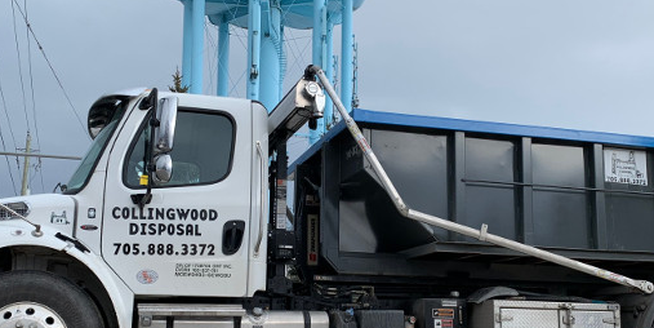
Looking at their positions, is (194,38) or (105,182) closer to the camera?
(105,182)

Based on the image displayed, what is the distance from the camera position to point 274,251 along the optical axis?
7.70 metres

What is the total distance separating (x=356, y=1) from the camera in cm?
3640

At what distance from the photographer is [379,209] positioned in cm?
775

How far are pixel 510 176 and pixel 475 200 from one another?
1.51ft

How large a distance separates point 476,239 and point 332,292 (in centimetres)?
148

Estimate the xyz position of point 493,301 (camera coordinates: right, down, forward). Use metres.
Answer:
(1.54, 1.27, 7.50)

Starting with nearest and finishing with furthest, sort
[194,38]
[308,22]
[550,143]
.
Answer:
[550,143]
[194,38]
[308,22]

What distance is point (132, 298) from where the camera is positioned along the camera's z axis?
678cm

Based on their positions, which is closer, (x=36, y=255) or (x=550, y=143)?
(x=36, y=255)

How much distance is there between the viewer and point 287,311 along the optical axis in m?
7.25

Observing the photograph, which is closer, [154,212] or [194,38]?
[154,212]

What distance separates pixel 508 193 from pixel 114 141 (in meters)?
3.70

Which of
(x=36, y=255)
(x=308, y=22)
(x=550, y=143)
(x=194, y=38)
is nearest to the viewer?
(x=36, y=255)

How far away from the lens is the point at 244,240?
712cm

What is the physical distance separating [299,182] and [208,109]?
1.60 meters

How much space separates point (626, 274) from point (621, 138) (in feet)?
4.85

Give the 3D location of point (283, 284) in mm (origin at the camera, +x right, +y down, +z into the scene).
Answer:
(-410, 1132, 7628)

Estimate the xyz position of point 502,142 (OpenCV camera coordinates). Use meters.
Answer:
(1.71, -0.21, 7.92)

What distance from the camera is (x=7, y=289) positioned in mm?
6347

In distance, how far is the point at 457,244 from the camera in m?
7.53

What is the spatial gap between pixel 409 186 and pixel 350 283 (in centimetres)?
113

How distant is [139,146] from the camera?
7.09 m
